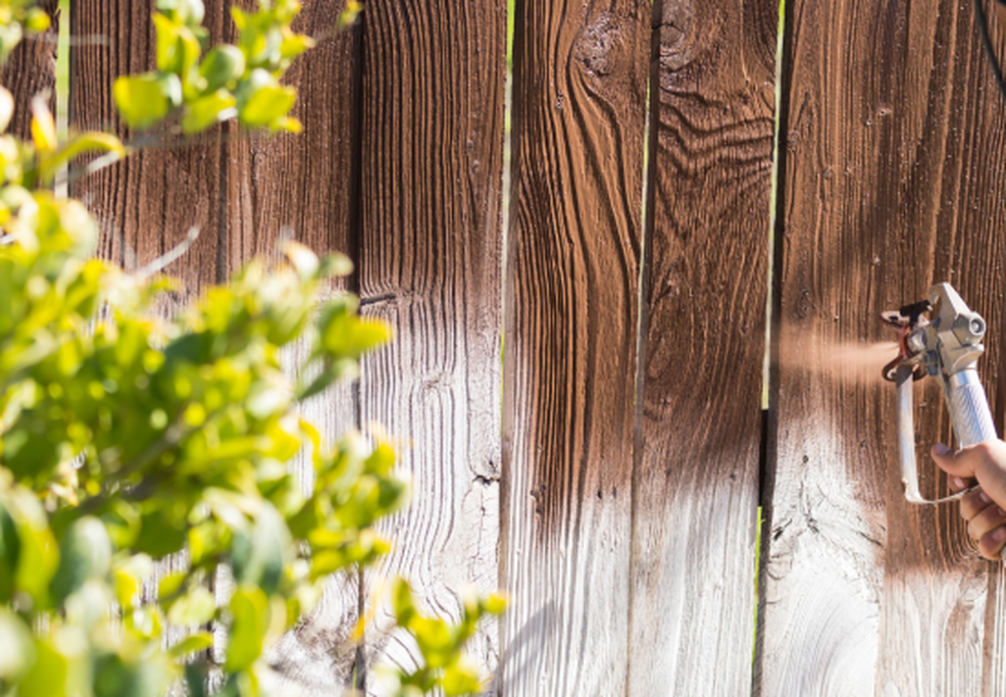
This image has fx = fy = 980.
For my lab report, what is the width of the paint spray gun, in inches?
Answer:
Roughly 3.2 inches
